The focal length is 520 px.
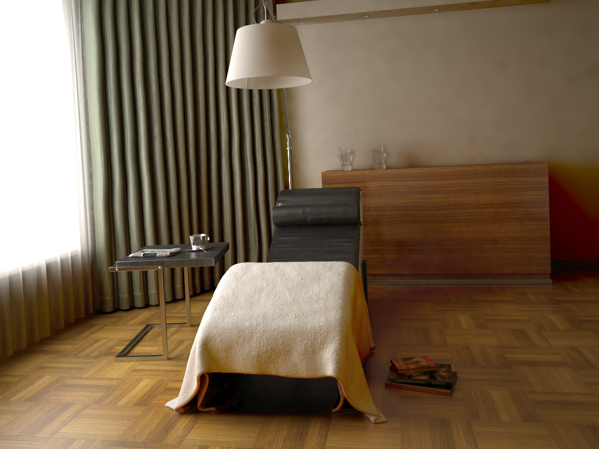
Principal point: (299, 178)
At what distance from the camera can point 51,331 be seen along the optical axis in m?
3.24

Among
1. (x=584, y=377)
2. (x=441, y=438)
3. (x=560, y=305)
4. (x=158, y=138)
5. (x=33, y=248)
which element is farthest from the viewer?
(x=158, y=138)

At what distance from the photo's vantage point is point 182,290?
382cm

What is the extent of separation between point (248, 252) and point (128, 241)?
0.98 m

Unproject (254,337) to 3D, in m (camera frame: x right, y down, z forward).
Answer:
(-0.18, 0.63, 2.03)

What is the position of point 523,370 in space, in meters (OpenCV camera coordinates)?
(1.02, 0.88, 2.35)

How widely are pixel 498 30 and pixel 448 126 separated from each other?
2.84 feet

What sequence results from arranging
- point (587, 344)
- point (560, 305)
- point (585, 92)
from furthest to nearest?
point (585, 92)
point (560, 305)
point (587, 344)

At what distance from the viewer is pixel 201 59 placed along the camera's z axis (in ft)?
12.9

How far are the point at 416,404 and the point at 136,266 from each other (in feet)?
4.97

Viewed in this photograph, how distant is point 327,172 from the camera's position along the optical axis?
4.06m

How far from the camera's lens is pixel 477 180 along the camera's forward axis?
12.7 feet

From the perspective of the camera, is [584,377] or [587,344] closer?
[584,377]

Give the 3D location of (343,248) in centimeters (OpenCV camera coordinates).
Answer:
(27, 43, 318)

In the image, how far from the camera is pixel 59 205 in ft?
10.6

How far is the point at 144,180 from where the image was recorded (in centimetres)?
366

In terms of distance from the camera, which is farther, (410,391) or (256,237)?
(256,237)

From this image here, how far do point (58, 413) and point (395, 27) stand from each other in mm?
3628

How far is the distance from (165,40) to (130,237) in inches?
56.7

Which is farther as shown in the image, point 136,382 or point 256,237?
point 256,237

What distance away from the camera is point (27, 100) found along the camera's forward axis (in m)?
2.96

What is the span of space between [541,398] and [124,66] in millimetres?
3124

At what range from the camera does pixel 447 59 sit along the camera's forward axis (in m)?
4.29
